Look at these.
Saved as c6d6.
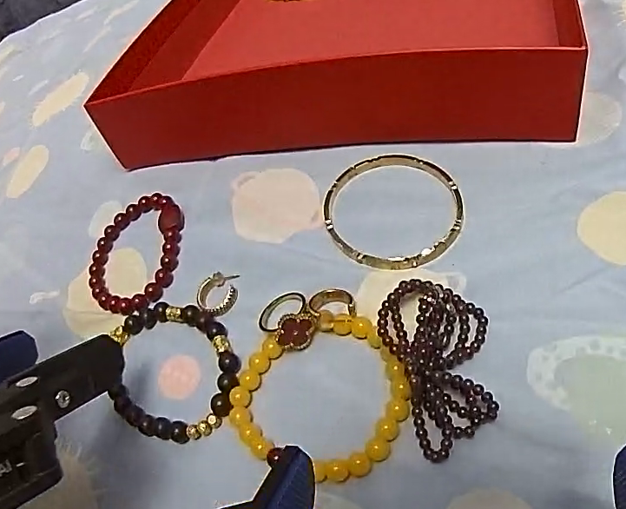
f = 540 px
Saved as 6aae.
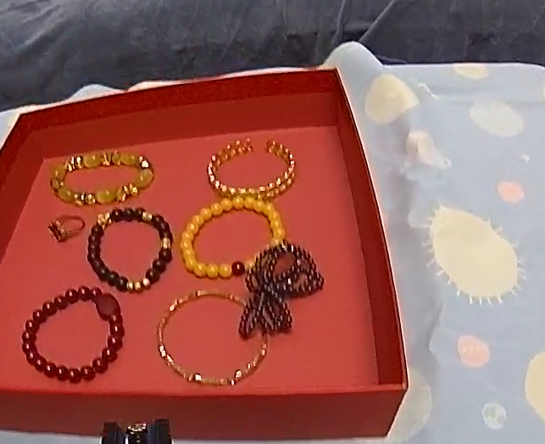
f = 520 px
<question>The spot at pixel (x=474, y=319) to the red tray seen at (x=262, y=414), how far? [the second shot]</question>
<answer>About 129 mm.</answer>
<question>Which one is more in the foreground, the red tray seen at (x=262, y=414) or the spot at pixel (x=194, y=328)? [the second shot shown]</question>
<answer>I'd say the red tray seen at (x=262, y=414).</answer>
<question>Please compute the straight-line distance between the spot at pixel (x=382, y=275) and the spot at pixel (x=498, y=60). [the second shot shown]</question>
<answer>Looks like 764 mm.</answer>
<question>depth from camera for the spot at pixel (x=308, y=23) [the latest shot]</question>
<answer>Approximately 827 mm.</answer>
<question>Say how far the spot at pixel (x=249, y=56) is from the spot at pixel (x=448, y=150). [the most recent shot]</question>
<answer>Estimated: 566 mm.</answer>
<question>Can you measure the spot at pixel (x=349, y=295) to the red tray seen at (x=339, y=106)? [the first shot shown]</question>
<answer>roughly 86 mm</answer>
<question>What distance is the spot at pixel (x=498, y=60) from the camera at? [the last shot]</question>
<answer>It's roughly 841 mm from the lens.</answer>
